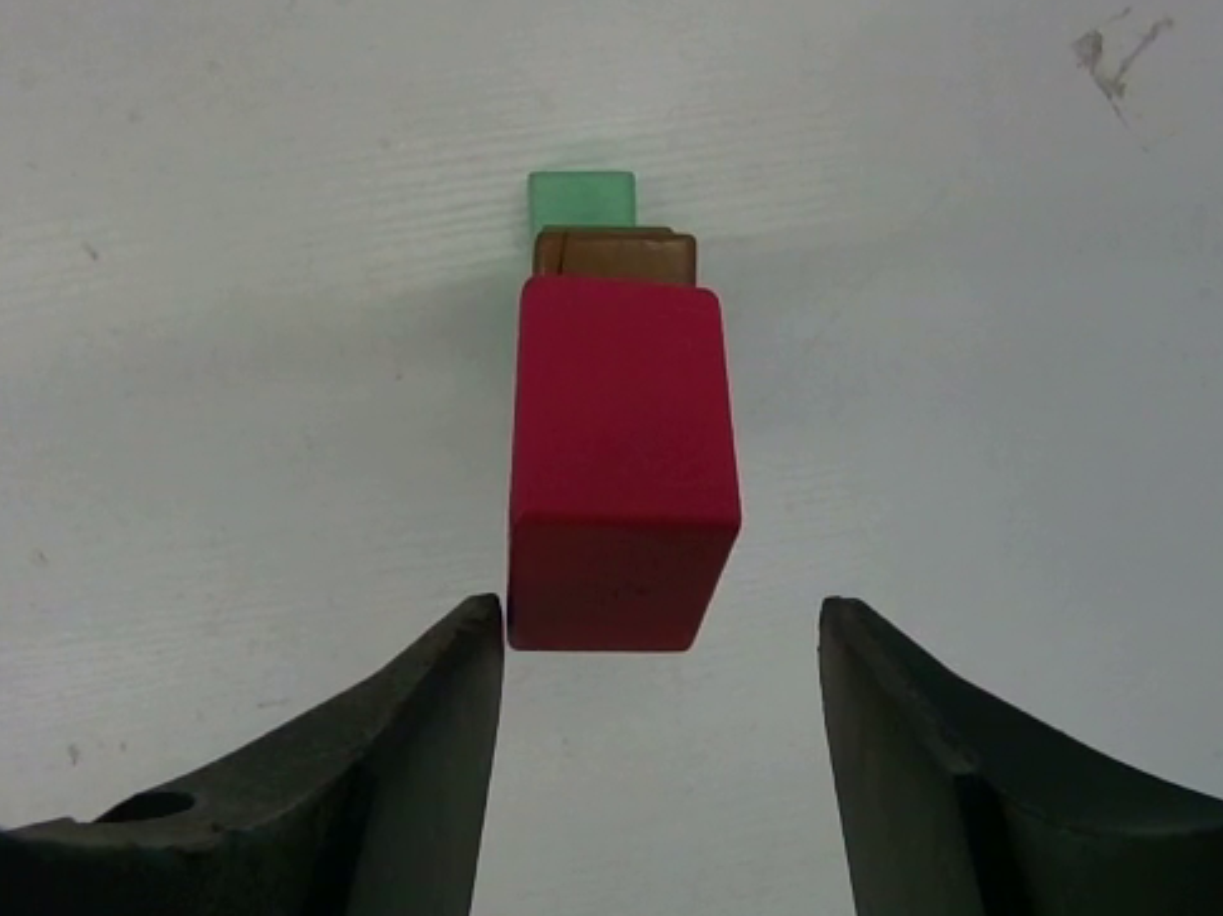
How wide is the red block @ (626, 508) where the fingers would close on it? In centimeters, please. approx. 3.0 centimeters
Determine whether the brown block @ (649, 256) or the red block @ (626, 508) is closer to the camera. the red block
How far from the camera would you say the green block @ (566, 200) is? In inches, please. approx. 10.8 inches
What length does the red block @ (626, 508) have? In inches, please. approx. 2.3 inches
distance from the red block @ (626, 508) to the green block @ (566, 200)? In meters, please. approx. 0.167 meters
